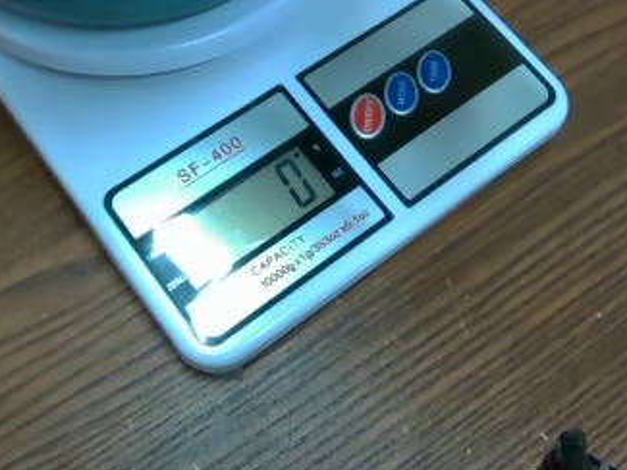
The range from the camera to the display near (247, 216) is 18.3 centimetres.
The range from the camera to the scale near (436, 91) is 20.8 centimetres.
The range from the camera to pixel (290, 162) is 19.1 centimetres.
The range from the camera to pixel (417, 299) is 19.6 centimetres.
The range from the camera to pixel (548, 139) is 22.6 centimetres.
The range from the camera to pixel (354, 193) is 19.1 centimetres.
